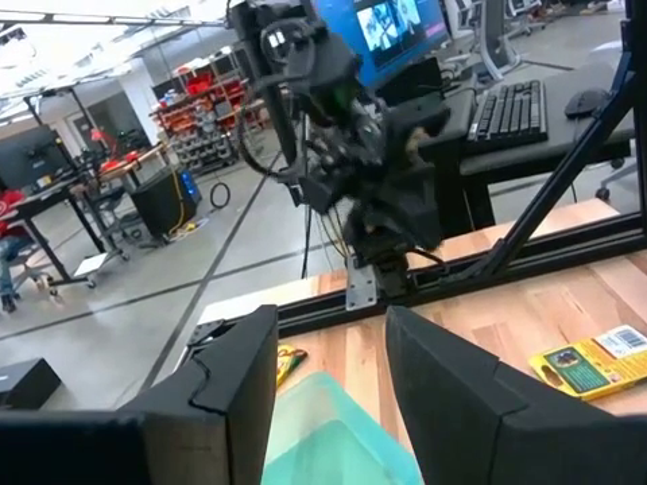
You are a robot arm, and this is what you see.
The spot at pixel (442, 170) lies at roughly 0.957 m from the camera.
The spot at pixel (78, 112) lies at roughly 5.049 m from the camera.
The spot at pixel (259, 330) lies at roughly 0.088 m from the camera.
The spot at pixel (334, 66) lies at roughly 0.397 m from the camera.
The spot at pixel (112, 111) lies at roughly 5.184 m from the camera.
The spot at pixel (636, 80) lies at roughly 0.521 m from the camera.
